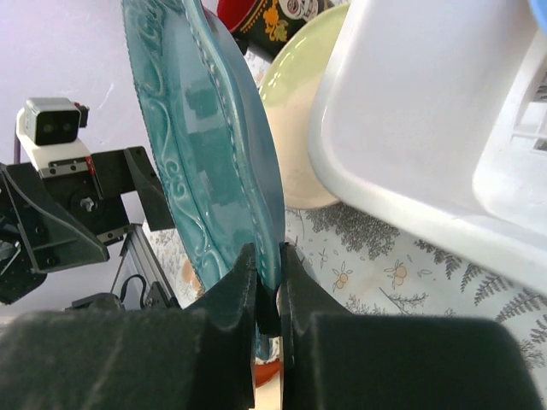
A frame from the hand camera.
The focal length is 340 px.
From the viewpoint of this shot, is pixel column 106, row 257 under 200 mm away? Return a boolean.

false

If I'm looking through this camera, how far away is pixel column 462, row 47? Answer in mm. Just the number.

189

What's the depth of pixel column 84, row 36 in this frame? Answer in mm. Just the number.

597

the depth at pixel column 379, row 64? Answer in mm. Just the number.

163

